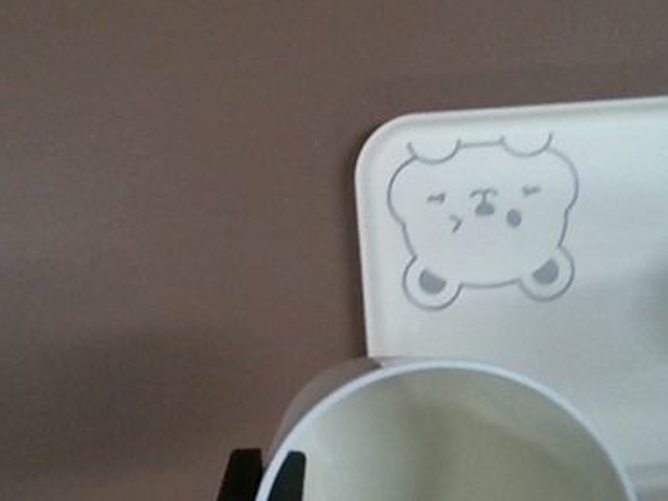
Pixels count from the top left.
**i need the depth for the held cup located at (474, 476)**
Around 7.8 inches.

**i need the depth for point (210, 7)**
Around 13.8 inches.

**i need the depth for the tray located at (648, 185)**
Around 14.4 inches.

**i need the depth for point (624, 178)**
Around 14.4 inches.

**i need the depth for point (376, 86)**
Around 14.1 inches.

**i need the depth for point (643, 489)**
Around 14.7 inches.

